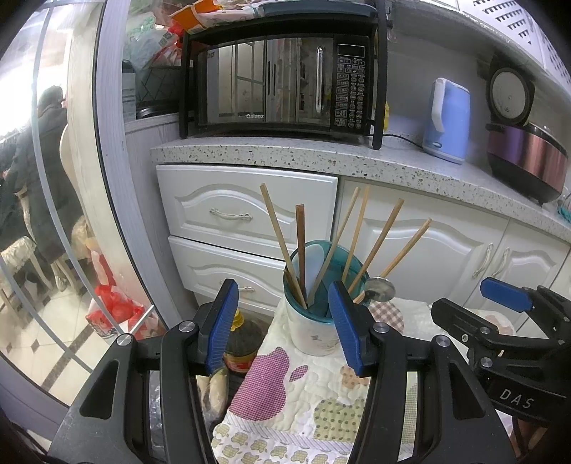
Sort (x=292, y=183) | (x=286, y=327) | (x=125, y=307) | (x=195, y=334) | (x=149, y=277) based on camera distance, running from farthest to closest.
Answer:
(x=125, y=307) → (x=149, y=277) → (x=292, y=183) → (x=286, y=327) → (x=195, y=334)

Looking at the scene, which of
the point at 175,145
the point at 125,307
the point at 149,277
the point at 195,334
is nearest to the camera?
the point at 195,334

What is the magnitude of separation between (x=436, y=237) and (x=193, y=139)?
0.644 m

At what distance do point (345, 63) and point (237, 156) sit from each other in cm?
31.0

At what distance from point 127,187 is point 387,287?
0.579 m

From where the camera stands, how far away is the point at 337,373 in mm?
276

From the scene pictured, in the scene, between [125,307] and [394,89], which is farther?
[125,307]

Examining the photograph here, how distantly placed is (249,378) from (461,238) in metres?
0.506

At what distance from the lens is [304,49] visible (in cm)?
35.2

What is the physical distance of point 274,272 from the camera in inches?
20.94

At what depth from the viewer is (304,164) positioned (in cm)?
39.0

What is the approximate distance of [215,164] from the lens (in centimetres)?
45.0

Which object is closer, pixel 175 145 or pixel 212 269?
pixel 175 145

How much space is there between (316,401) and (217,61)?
72.4cm

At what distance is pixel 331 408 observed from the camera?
0.226 m

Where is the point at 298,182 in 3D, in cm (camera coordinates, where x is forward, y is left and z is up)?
(40.8, -3.0, 9.6)

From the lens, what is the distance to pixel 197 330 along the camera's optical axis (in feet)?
0.245

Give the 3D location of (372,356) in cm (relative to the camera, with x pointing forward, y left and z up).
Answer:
(6.6, -3.3, -4.5)

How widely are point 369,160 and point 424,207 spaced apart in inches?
6.06

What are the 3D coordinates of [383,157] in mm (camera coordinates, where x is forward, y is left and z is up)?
(363, -188, 141)

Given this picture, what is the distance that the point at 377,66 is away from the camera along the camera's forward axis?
34.9 centimetres

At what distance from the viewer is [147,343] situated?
0.221 feet

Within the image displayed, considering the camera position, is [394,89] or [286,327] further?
[394,89]
